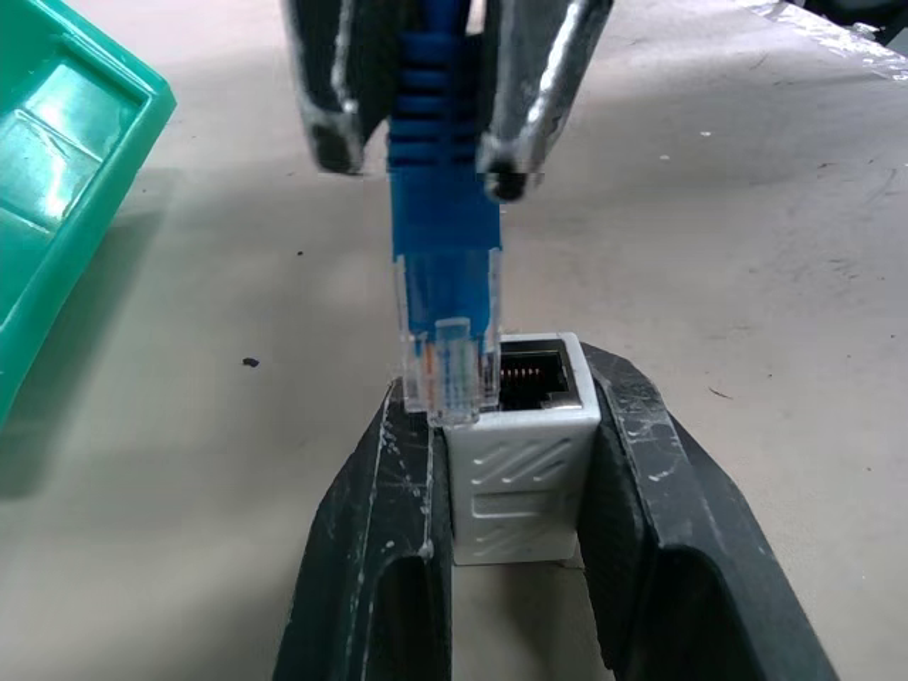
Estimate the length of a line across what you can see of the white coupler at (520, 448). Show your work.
Real span ≈ 1.9 cm
Opposite edges: (448, 452), (591, 445)
Apparent span = √((591 − 448)² + (452 − 445)²) = 143 px
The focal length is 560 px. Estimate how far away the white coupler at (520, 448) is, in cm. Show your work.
Depth = focal length × real span / apparent span = 560 × 1.9 / 143 = 7.4 cm
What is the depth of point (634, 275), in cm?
13.5
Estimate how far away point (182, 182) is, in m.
0.19
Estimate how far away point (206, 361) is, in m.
0.13
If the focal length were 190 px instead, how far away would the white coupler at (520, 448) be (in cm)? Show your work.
Depth = focal length × real span / apparent span = 190 × 1.9 / 143 = 2.5 cm
